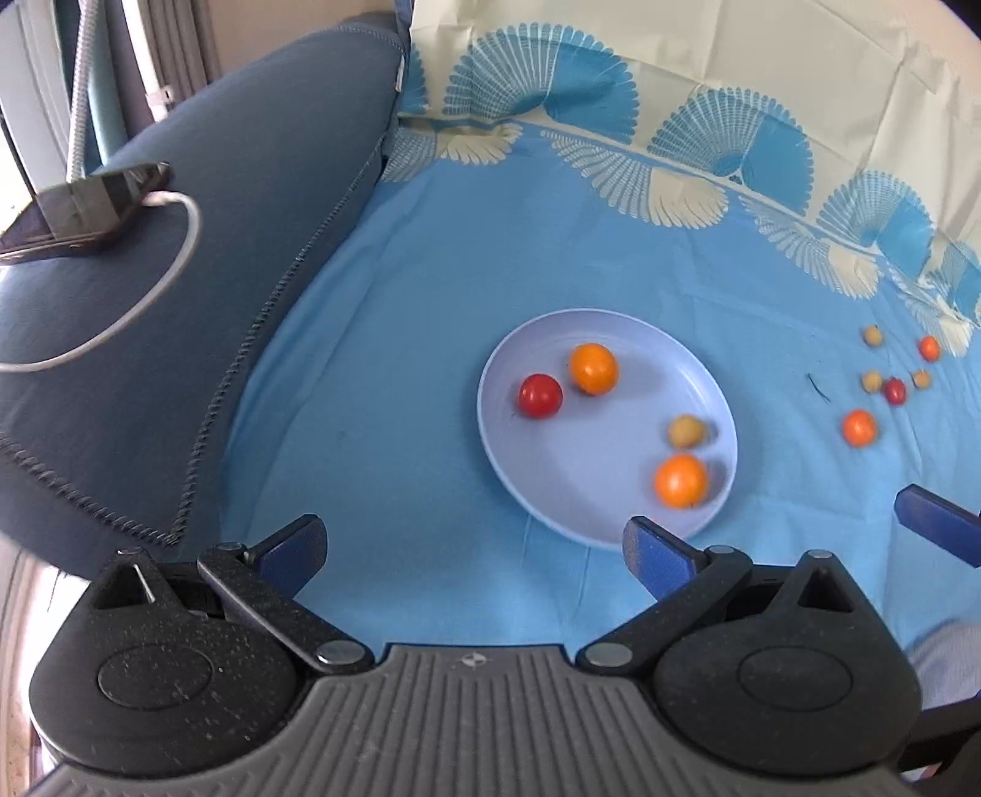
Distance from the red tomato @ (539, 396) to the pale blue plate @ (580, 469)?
The straight-line distance between the pale blue plate @ (580, 469) and the red tomato @ (539, 396) is 5.6 cm.
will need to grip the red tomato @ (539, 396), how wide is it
The true width of the red tomato @ (539, 396) is 3.0 cm.
